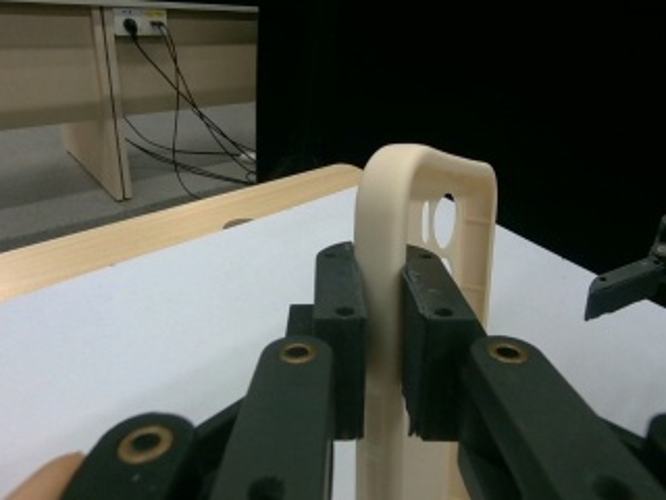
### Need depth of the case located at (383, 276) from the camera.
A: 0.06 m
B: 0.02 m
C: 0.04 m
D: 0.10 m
D

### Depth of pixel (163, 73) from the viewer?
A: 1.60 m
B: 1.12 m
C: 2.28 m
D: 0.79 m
A

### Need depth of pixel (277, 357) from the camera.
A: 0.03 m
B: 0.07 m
B

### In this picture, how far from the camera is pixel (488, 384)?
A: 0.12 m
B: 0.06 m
B

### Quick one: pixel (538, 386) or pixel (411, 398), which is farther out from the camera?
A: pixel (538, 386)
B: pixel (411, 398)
B

